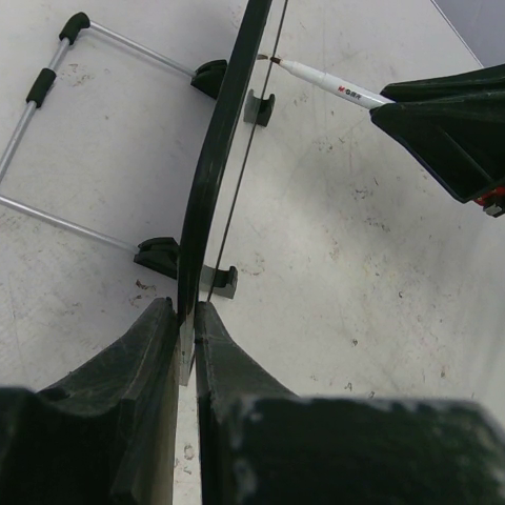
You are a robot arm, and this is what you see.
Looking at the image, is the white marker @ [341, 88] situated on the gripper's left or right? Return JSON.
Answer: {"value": "right"}
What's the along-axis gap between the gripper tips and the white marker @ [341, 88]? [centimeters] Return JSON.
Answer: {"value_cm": 17.9}
